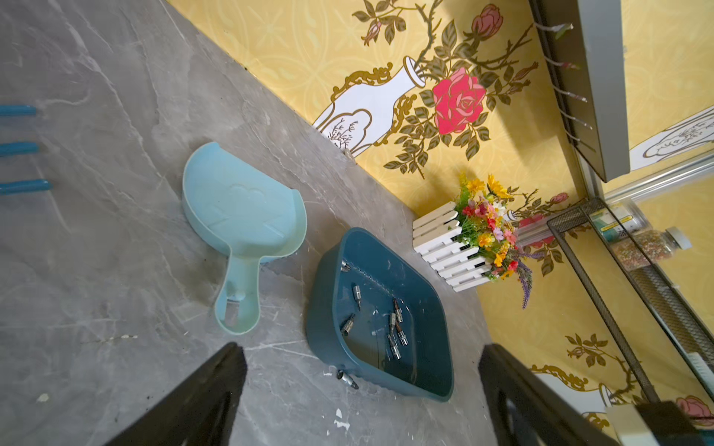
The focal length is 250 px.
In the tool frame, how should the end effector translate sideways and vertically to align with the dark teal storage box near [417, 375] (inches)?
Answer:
right: 3.7 inches, down: 11.8 inches
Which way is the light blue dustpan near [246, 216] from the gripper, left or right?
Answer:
left
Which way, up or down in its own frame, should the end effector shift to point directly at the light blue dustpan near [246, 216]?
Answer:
down
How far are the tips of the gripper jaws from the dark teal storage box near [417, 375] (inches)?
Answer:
approximately 14.3 inches
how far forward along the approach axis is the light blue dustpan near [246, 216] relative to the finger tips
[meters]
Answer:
approximately 0.204 meters
